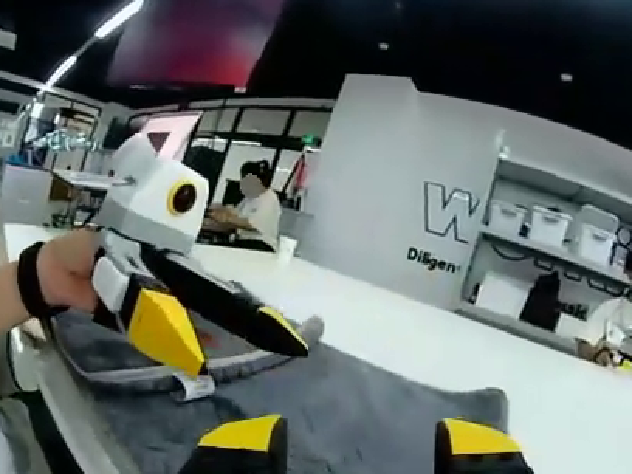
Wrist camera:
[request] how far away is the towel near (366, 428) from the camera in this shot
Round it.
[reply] about 0.24 m
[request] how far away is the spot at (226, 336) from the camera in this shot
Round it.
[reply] about 0.36 m
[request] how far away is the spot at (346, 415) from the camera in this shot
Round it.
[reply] about 0.26 m
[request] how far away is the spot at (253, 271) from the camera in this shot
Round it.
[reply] about 0.81 m
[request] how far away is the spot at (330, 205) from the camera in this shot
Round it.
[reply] about 3.21 m
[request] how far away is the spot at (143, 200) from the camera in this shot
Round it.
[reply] about 0.20 m
